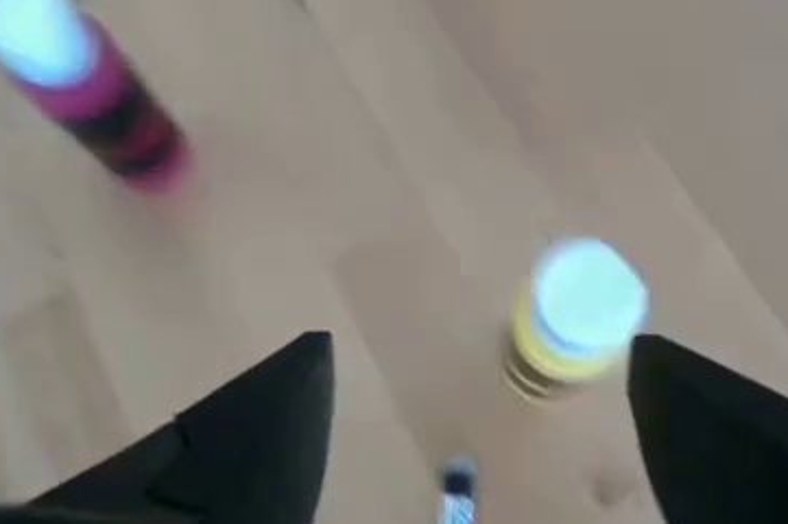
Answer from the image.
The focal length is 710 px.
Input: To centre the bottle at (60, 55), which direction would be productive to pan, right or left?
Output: left
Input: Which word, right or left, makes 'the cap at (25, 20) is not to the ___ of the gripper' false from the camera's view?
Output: left
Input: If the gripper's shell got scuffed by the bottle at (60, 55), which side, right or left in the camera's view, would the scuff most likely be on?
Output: left
